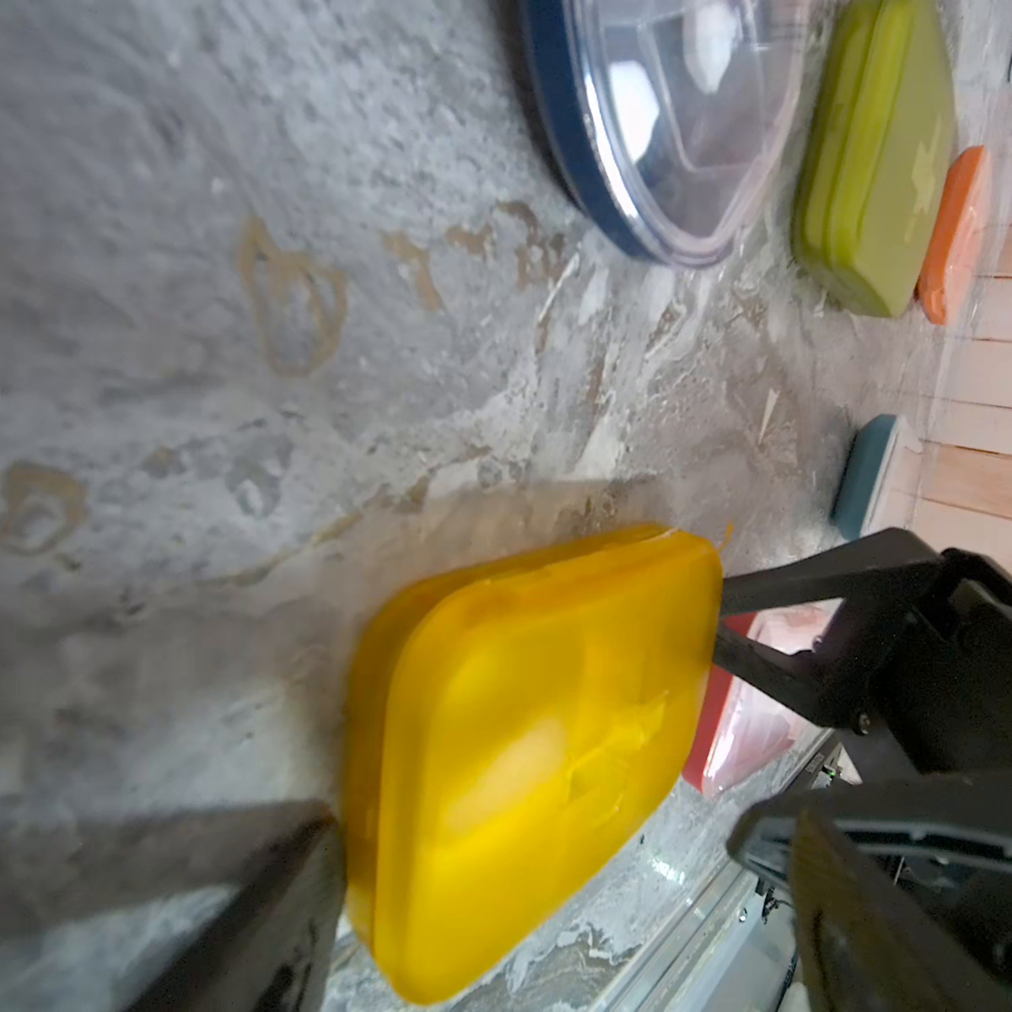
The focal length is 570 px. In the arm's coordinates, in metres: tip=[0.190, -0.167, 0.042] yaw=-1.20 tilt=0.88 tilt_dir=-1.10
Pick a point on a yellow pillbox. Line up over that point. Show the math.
Yellow pillbox: at (534, 743)
Going straight down, the gripper lands at: (523, 806)
Offset right in the image ≈ 0.003 m
Offset up in the image ≈ 0.012 m
Image right, in the arm's axes = (cos(yaw), sin(yaw)) = (cos(-1.20), sin(-1.20)) = (0.362, -0.932)
Image up, in the arm's axes = (-sin(yaw), cos(yaw)) = (0.932, 0.362)
Move = offset right · image right + offset up · image up = 0.003 · (0.362, -0.932) + 0.012 · (0.932, 0.362) = (0.012, 0.002) m
Target = tip + move = (0.190, -0.167) + (0.012, 0.002) = (0.202, -0.165) m
Length of the move = √(0.012² + 0.002²) = 0.012 m
Already lined up (within 0.02 m)? 0.012 < 0.02, so yes
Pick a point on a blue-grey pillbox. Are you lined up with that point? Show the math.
Blue-grey pillbox: at (870, 473)
Going straight down, the gripper lands at: (523, 806)
Offset right in the image ≈ 0.263 m
Offset up in the image ≈ -0.009 m, ignoring height (the point only appears above the landing spot because of the viewpoint)
Image right, in the arm's axes = (cos(yaw), sin(yaw)) = (cos(-1.20), sin(-1.20)) = (0.362, -0.932)
Image up, in the arm's axes = (-sin(yaw), cos(yaw)) = (0.932, 0.362)
Move = offset right · image right + offset up · image up = 0.263 · (0.362, -0.932) + (-0.009) · (0.932, 0.362) = (0.087, -0.248) m
Target = tip + move = (0.190, -0.167) + (0.087, -0.248) = (0.277, -0.415) m
Length of the move = √(0.087² + (-0.248)²) = 0.263 m
Lined up (within 0.02 m)? 0.263 ≥ 0.02, so no
